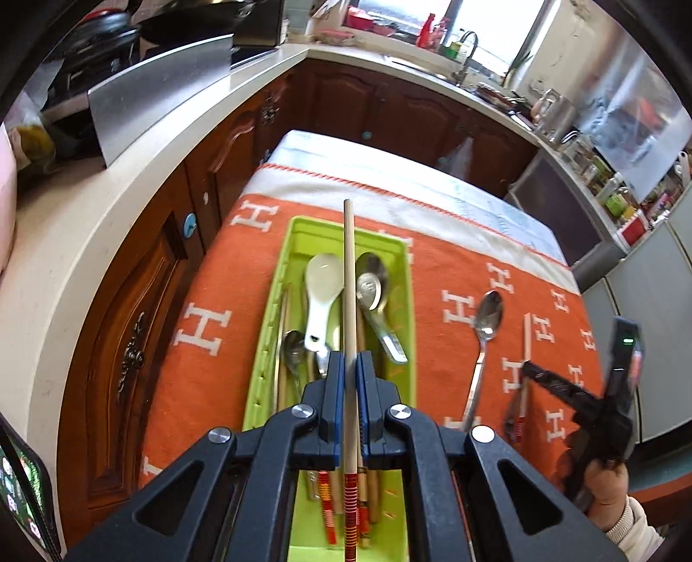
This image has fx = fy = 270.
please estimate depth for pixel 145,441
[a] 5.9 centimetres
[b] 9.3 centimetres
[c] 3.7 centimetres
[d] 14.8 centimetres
[d]

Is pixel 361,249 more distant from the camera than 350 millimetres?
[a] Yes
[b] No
[b]

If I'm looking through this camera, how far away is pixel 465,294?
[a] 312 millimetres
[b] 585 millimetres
[a]

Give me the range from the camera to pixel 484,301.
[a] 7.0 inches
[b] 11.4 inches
[b]

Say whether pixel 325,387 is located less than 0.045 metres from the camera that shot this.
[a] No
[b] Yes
[a]

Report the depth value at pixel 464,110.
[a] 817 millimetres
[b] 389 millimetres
[a]

